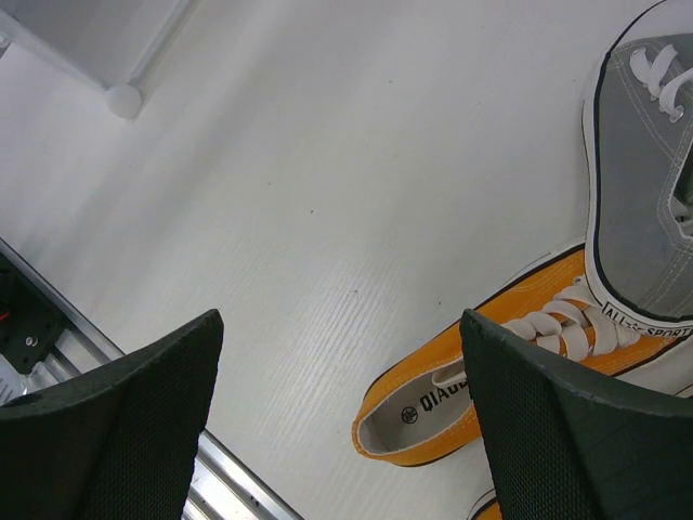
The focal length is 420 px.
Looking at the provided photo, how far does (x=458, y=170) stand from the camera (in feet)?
1.130

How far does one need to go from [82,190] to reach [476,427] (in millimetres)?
469

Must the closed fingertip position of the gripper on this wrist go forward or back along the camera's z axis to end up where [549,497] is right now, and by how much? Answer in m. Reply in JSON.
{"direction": "back", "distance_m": 0.064}

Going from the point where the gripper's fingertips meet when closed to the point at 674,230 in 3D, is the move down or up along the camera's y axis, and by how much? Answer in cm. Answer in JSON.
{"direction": "up", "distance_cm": 3.5}

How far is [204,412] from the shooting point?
129 mm

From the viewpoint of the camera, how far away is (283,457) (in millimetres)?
335

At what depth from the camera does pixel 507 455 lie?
0.106 metres

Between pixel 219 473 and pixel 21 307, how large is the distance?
11.18 inches

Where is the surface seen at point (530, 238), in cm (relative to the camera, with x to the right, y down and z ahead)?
(13.8, -1.7, 31.5)

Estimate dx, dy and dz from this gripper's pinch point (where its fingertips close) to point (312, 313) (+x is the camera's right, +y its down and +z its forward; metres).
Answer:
(-0.025, 0.023, 0.206)

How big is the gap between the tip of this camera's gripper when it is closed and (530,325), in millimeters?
140

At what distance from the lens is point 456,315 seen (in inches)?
12.56

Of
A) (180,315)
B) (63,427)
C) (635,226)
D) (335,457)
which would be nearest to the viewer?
(63,427)

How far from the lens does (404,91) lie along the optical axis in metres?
0.376

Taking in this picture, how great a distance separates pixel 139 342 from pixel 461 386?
0.980 ft

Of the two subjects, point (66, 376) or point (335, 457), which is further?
point (66, 376)

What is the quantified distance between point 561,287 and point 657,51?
0.531 ft

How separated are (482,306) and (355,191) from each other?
14.8cm

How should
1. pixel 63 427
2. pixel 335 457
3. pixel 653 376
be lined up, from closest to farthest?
pixel 63 427, pixel 653 376, pixel 335 457

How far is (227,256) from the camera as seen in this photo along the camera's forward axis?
1.289ft

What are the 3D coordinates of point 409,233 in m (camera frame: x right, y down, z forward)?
(0.053, -0.023, 0.345)

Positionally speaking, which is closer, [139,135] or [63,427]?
[63,427]

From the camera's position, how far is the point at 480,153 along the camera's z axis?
0.342m

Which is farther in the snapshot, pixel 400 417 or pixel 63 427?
pixel 400 417

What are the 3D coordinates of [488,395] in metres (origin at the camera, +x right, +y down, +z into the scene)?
(0.041, 0.038, 0.120)

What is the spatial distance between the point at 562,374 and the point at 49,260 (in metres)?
0.529

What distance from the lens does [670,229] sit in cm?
19.0
